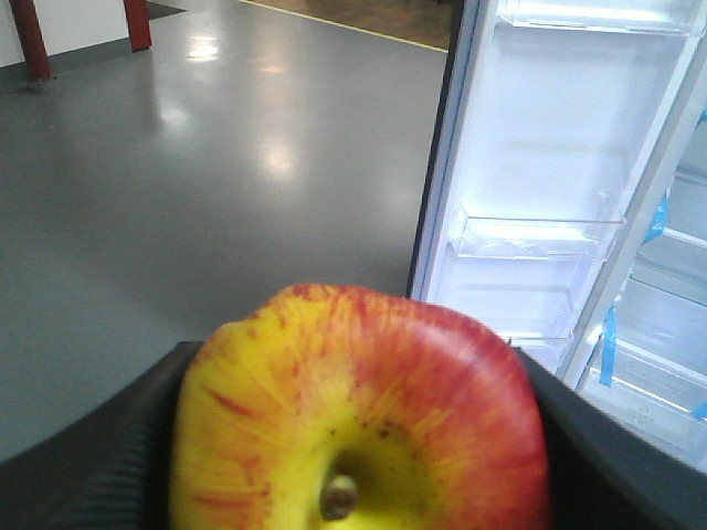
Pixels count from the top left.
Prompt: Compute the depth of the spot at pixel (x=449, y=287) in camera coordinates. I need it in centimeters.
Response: The spot at pixel (x=449, y=287) is at a depth of 104.1 centimeters.

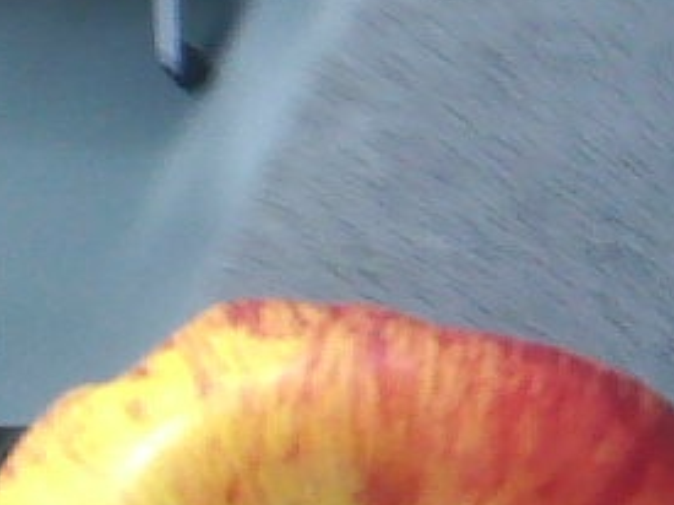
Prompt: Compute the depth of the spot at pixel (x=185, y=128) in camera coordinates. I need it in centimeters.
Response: The spot at pixel (x=185, y=128) is at a depth of 151.1 centimeters.

